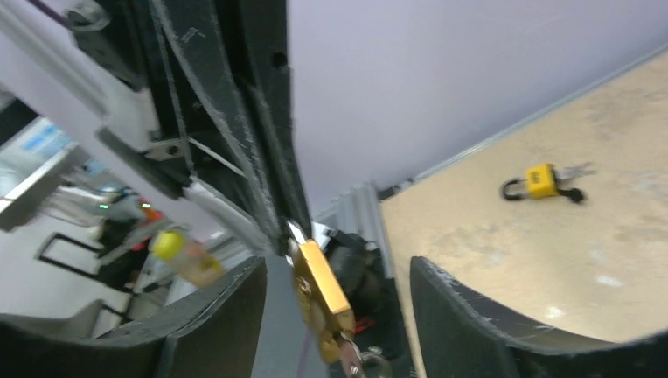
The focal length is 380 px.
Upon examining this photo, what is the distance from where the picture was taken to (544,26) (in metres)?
0.636

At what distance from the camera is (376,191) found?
0.797 meters

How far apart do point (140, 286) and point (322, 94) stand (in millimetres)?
938

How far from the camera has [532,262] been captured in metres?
0.487

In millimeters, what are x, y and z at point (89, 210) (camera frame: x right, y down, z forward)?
(-941, 83, 1469)

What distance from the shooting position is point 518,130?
673mm

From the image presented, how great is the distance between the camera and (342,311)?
0.127 m

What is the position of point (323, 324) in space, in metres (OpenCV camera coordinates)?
(-0.004, 0.050, 0.138)

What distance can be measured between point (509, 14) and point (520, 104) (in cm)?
17.0

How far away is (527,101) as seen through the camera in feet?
2.332

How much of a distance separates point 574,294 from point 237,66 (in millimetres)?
452

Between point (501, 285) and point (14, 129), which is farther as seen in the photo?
point (14, 129)

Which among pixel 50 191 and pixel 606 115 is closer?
pixel 606 115

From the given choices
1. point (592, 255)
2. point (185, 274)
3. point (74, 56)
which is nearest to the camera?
point (592, 255)

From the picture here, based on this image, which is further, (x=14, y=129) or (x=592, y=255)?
(x=14, y=129)

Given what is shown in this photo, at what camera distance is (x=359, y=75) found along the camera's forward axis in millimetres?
676

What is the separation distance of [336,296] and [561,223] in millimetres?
479

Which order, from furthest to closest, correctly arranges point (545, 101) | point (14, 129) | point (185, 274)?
point (14, 129), point (185, 274), point (545, 101)

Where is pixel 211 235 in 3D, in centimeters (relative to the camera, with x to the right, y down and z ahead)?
(-34.1, 13.1, 105.8)

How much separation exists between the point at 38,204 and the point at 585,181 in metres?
1.321

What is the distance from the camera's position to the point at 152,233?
4.863ft

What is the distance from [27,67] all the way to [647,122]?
44.14 inches

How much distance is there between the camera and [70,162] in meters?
1.103
